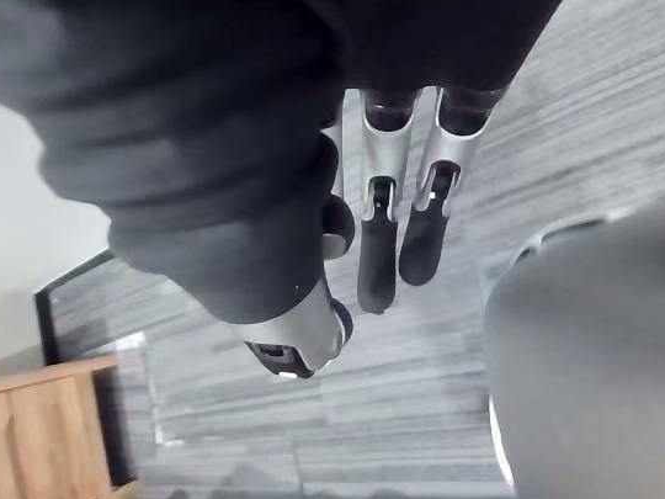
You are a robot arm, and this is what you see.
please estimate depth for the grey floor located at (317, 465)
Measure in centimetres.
approx. 78.7 centimetres
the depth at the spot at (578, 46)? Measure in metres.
approx. 0.562 metres
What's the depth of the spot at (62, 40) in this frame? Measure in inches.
approx. 1.6 inches
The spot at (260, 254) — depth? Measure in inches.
approx. 2.7 inches
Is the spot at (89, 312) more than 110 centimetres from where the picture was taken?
yes
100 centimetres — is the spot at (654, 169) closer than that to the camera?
yes
